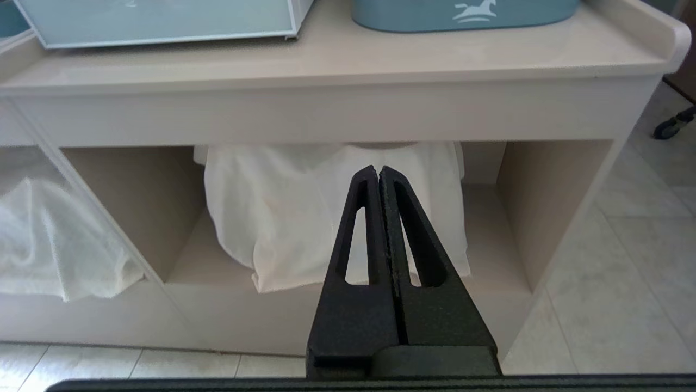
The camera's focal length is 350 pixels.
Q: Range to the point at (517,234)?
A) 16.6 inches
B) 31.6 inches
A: B
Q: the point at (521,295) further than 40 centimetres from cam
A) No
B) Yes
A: B
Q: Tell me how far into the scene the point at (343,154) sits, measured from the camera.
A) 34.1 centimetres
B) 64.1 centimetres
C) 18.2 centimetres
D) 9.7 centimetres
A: B
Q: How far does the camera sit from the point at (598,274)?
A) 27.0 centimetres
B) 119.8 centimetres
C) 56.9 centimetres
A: B
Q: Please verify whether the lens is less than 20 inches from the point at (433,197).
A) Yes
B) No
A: B
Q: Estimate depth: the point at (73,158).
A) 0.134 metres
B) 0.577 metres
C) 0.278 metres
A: B
